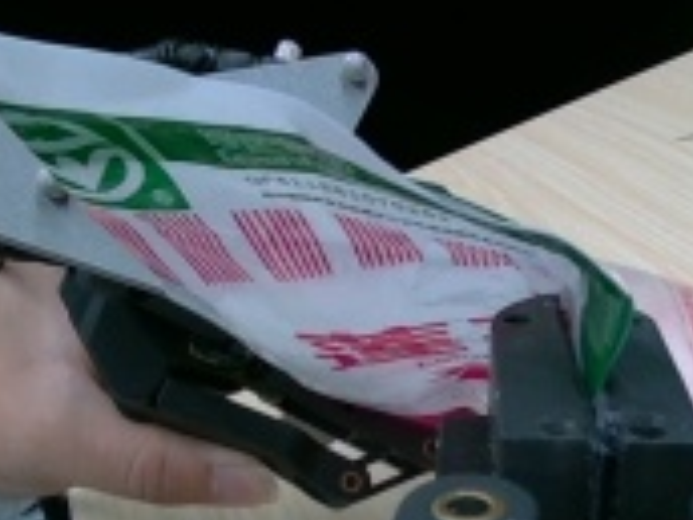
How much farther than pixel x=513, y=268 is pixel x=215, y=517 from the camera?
~23.6 cm
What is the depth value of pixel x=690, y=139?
~50.0 cm
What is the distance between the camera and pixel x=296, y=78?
~18.1 cm
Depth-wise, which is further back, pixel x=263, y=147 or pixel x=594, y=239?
Pixel x=594, y=239
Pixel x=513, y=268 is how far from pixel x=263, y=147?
~3.8 cm
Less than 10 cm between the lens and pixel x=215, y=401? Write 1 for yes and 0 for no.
0
